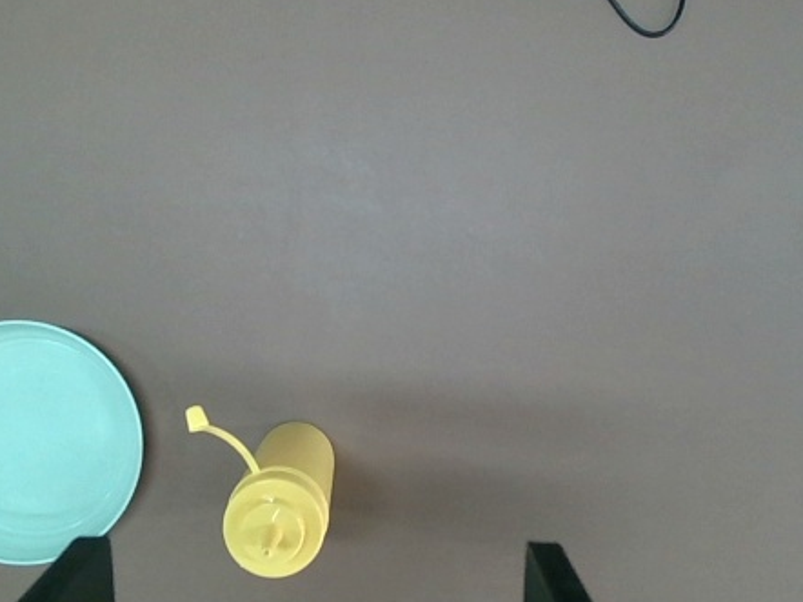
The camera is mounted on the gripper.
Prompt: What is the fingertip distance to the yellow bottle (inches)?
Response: Roughly 10.2 inches.

